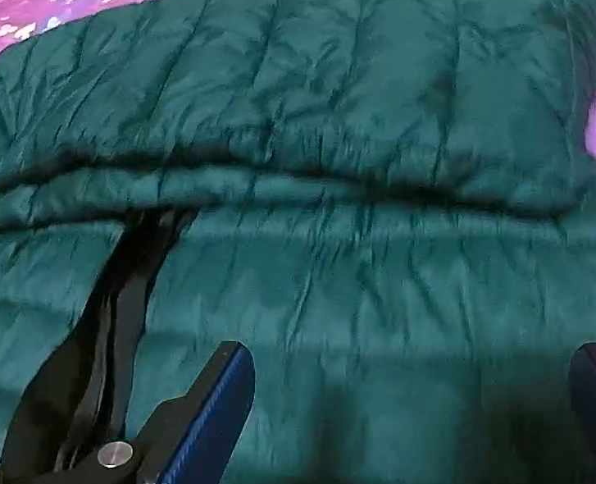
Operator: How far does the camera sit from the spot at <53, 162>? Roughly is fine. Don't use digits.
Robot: ten inches
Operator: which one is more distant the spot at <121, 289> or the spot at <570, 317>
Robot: the spot at <121, 289>
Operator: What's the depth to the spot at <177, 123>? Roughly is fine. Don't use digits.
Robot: nine inches
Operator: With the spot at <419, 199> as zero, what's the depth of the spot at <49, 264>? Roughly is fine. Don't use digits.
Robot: two inches
